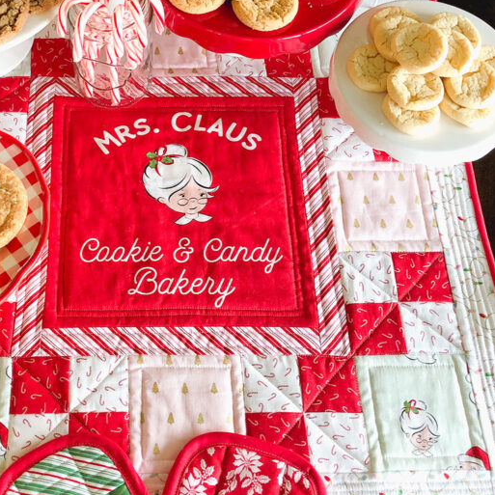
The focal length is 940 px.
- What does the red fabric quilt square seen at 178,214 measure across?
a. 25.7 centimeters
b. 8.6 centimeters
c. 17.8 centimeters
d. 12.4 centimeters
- a
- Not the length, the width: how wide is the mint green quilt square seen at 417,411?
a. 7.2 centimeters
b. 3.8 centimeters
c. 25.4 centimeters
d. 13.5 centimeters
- d
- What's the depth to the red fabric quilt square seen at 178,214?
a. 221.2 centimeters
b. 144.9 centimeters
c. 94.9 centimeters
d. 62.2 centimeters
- c
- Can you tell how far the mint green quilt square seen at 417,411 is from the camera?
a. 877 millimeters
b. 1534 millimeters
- a
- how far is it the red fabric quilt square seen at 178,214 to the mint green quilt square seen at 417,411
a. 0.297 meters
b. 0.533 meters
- a
